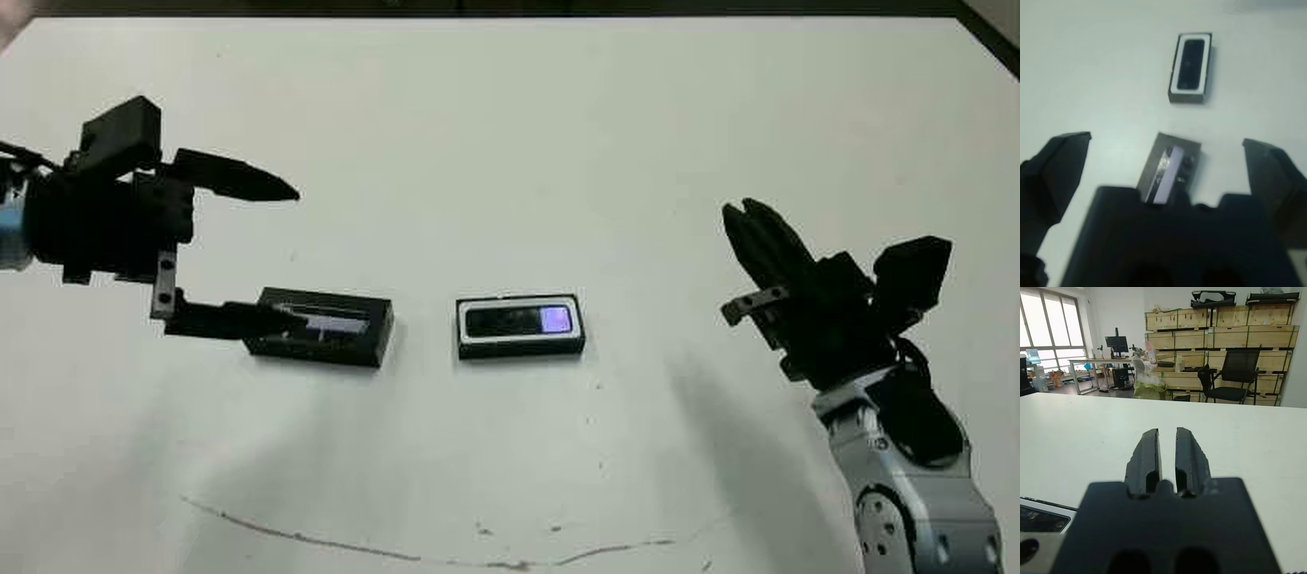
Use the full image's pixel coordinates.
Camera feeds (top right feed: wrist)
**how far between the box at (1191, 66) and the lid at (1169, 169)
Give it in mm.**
141 millimetres

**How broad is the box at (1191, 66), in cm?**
4.7 centimetres

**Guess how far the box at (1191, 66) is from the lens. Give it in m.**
0.249 metres

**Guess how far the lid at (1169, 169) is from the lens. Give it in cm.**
20.9 centimetres

